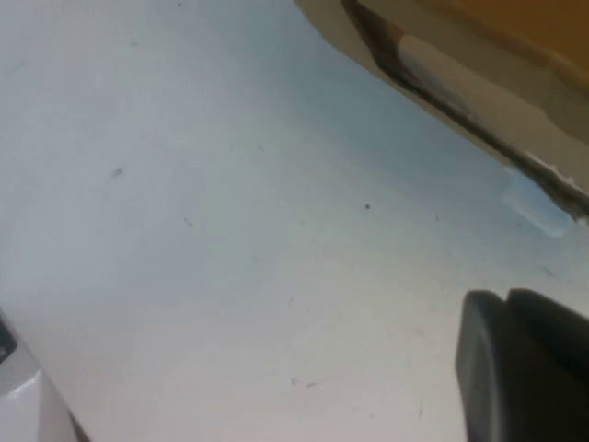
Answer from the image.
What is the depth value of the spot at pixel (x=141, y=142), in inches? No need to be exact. 18
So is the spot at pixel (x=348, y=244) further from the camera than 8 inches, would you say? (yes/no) Yes.
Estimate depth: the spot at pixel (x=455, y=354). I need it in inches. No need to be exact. 14
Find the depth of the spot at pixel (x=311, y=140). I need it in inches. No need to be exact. 17
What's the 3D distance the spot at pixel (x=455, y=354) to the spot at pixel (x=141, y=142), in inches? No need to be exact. 12
